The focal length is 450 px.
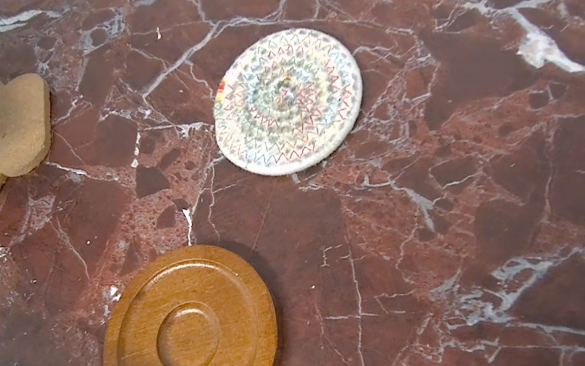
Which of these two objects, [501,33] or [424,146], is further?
[501,33]

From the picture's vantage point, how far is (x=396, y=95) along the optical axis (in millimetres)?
306

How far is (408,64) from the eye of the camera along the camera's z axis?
314 mm

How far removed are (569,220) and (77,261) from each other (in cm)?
30.8

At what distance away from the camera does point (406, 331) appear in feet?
0.79

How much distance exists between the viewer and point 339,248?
0.27 metres

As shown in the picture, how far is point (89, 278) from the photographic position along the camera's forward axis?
305 mm

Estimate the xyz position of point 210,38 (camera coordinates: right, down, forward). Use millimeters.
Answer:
(-65, -103, 370)

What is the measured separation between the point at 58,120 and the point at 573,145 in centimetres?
36.7

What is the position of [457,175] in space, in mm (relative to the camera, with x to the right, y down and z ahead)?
(97, -3, 272)

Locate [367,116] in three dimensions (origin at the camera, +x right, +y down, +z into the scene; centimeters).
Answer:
(4.8, -3.9, 30.5)

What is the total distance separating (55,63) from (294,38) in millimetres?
216

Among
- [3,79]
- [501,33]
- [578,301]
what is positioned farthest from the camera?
[3,79]

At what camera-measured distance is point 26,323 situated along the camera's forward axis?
0.992 feet

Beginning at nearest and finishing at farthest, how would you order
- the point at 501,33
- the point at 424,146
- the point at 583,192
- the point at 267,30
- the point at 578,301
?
the point at 578,301 < the point at 583,192 < the point at 424,146 < the point at 501,33 < the point at 267,30

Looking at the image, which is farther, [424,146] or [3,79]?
[3,79]

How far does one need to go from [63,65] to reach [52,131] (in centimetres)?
6.3

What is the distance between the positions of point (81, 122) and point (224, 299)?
0.20 metres

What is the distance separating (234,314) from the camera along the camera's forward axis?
259 mm

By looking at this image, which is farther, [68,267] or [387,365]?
[68,267]

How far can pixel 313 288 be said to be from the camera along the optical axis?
10.38 inches

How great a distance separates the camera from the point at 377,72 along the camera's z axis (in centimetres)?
31.8

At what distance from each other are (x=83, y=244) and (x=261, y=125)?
14.7 centimetres
